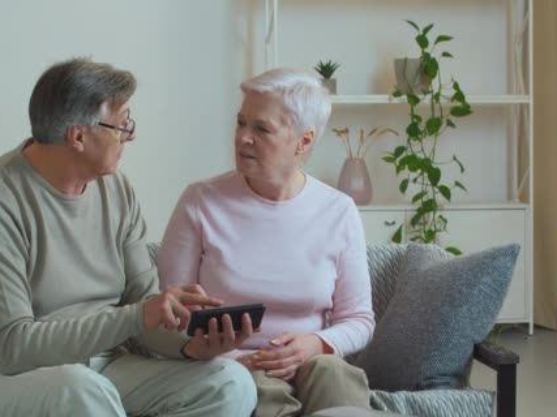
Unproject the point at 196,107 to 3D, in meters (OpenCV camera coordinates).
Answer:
(-0.40, -0.50, 5.42)

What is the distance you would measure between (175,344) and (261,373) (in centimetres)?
19

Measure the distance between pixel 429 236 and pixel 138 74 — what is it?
1633mm

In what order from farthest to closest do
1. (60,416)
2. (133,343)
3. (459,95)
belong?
1. (459,95)
2. (133,343)
3. (60,416)

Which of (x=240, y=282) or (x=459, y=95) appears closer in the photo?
(x=240, y=282)

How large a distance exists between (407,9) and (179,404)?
371 centimetres

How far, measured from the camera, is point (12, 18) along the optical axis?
537 cm

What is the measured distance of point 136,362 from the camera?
2.22 metres

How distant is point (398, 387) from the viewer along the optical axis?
7.83 ft

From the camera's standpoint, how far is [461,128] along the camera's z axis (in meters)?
5.50

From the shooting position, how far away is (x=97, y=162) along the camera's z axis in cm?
218

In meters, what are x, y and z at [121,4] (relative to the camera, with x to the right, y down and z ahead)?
(-0.77, -1.00, 5.41)

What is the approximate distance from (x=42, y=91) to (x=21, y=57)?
11.1ft

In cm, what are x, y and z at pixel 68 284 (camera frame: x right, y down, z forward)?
(-41, 15, 215)

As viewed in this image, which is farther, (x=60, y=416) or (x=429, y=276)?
(x=429, y=276)

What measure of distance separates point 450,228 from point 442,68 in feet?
2.90

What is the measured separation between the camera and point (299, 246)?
96.2 inches

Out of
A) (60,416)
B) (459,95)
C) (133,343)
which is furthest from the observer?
(459,95)

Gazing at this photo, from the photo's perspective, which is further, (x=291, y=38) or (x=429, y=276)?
(x=291, y=38)

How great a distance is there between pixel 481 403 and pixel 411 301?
0.91 feet

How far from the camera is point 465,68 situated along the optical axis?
5484 millimetres

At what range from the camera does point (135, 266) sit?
91.2 inches

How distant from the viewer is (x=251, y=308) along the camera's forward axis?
80.4 inches
